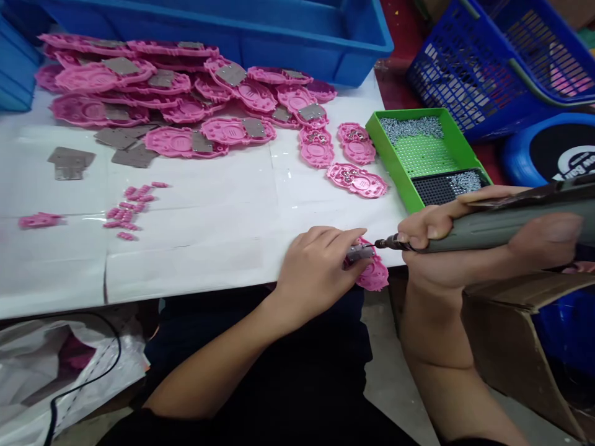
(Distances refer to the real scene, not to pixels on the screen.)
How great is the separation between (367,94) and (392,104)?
0.167ft

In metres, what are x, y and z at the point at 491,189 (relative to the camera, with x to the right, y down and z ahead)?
(0.124, -0.028, 0.117)

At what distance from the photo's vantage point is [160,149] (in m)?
0.261

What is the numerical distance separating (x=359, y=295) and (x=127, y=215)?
44.6cm

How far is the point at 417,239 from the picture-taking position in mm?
153

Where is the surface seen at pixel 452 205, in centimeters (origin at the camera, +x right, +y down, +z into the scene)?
(11.2, -1.7, 13.4)

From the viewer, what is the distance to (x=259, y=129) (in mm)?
277

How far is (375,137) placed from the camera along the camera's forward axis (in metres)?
0.302

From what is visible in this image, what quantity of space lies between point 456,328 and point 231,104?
0.474 m

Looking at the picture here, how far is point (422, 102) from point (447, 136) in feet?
0.358

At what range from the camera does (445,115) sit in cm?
31.6

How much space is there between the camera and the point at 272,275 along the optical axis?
0.796 ft

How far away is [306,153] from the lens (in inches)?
11.31

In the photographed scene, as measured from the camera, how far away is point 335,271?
0.647ft

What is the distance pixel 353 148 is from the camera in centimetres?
30.4

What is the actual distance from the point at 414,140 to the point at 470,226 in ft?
0.932

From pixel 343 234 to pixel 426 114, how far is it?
323 mm

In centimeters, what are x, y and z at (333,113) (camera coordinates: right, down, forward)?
(6.0, -24.1, 32.3)
